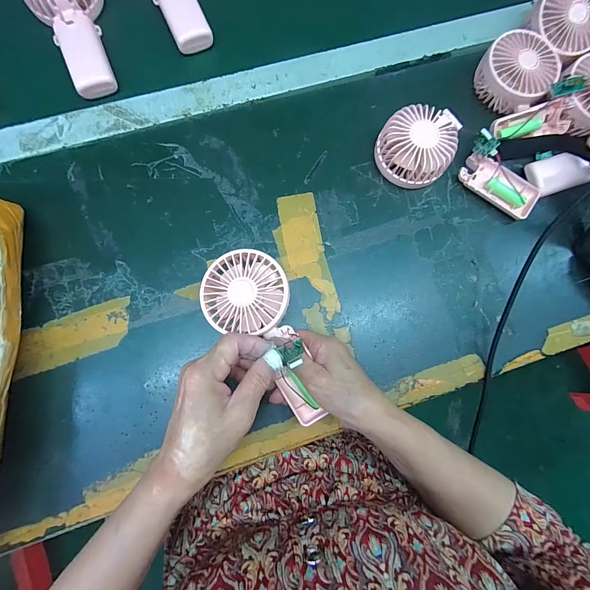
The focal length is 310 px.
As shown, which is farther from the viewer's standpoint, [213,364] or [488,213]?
[488,213]

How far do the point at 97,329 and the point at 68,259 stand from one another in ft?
0.281

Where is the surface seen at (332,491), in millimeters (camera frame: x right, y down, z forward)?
(35, 183, 290)

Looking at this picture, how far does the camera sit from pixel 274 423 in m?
0.331

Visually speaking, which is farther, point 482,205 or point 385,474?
point 482,205

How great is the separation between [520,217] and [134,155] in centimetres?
46.4

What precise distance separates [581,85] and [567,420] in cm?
131.9

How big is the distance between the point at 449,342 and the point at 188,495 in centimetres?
29.7

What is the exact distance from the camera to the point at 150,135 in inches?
14.59

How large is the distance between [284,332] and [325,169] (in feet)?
0.680

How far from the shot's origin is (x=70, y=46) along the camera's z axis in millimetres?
359

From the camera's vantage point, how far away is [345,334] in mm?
348

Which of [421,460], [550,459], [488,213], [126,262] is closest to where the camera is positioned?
[421,460]

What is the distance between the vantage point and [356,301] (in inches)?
14.01

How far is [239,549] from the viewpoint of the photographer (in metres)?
0.238

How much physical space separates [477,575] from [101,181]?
19.26 inches

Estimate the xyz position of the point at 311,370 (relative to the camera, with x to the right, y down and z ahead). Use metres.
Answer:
(0.015, 0.067, 0.280)

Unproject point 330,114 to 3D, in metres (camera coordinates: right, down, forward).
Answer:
(0.044, -0.226, 0.390)

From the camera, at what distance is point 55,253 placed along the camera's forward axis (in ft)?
1.131

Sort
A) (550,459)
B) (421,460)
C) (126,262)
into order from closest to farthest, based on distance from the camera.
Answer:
(421,460) → (126,262) → (550,459)

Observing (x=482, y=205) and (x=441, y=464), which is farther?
(x=482, y=205)

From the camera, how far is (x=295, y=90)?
0.389 meters

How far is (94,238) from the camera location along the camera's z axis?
34.8 cm
